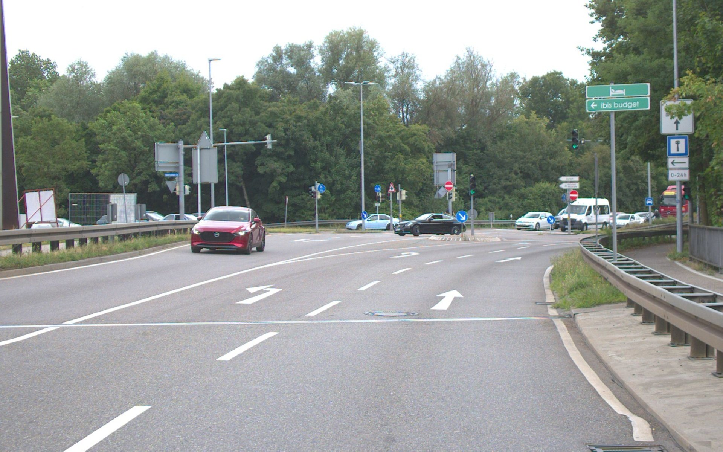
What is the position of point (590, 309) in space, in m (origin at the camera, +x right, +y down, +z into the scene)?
(3.47, 1.31, 19.32)

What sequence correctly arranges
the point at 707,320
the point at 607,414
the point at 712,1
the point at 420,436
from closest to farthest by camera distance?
1. the point at 420,436
2. the point at 607,414
3. the point at 707,320
4. the point at 712,1

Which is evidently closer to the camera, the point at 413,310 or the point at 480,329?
the point at 480,329

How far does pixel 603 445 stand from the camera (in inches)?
335

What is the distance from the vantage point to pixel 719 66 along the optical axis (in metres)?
38.2

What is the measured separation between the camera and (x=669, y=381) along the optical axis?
11084 mm

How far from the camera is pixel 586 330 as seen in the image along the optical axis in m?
16.7

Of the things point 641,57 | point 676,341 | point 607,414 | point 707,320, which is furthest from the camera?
point 641,57

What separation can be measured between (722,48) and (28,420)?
28869mm

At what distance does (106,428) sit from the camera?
340 inches

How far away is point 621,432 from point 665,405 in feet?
3.51

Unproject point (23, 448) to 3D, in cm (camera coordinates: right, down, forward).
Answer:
(-206, 138, 791)

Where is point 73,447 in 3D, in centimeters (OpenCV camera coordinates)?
(-175, 137, 790)

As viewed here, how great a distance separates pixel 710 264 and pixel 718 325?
69.8 feet

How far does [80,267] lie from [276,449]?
20827 millimetres

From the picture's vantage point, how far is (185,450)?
26.2 ft

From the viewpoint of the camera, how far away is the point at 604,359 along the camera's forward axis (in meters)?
13.5

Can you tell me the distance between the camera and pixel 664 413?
31.3 ft

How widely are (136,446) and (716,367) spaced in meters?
5.89

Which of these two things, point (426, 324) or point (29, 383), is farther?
point (426, 324)

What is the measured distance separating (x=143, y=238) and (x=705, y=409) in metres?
31.3

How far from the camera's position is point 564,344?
14898 millimetres
